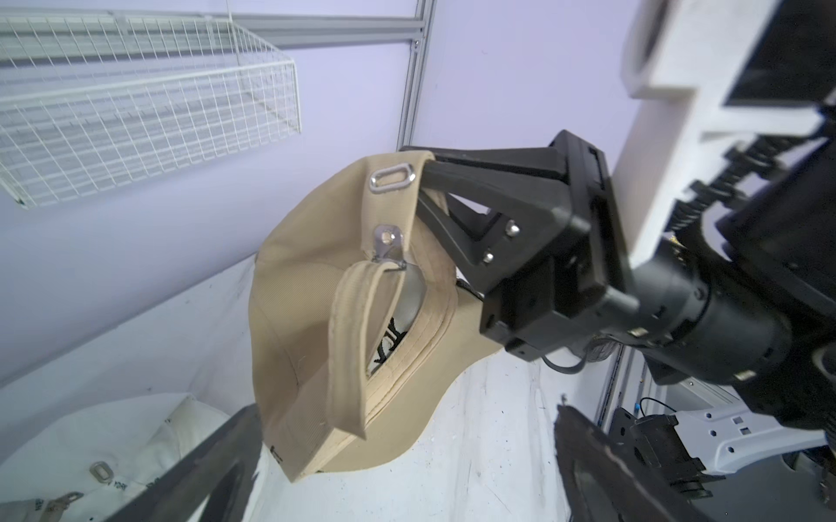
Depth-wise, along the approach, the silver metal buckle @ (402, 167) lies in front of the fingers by 78 mm.
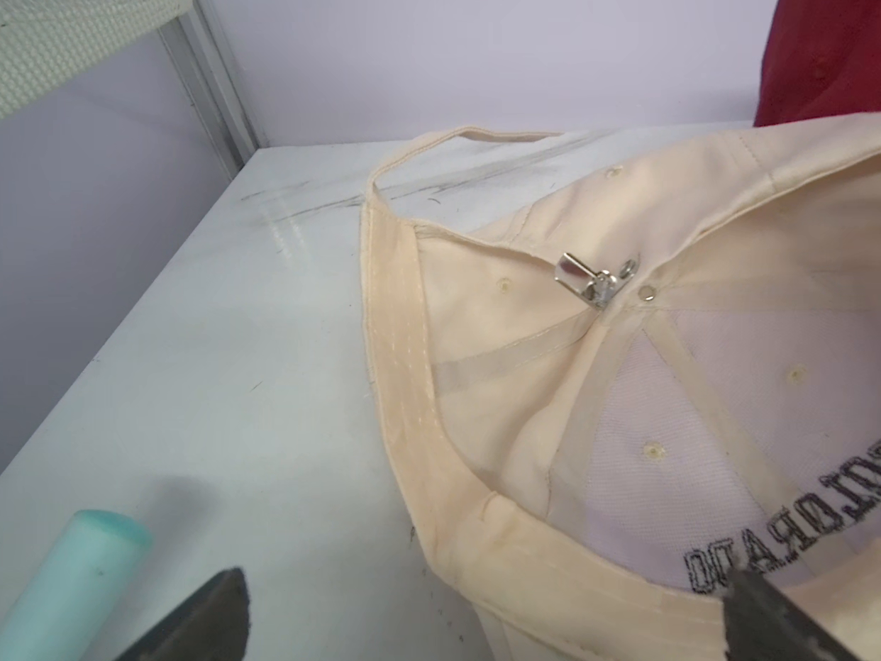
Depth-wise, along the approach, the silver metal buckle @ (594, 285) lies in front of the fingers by 101 mm.
